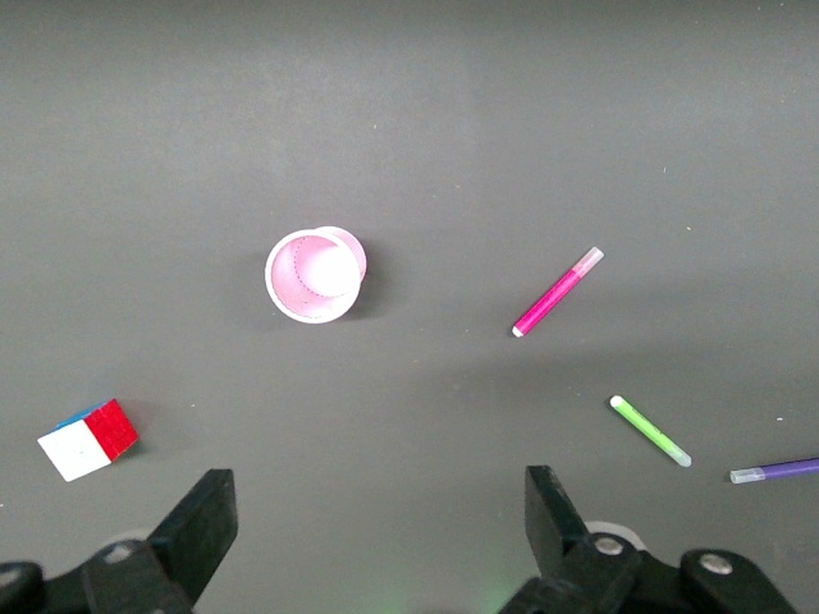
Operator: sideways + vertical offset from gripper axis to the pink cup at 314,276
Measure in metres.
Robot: Move 0.102 m left and 0.067 m up.
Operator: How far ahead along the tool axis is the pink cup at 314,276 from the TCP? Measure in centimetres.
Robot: Estimated 40.2 cm.
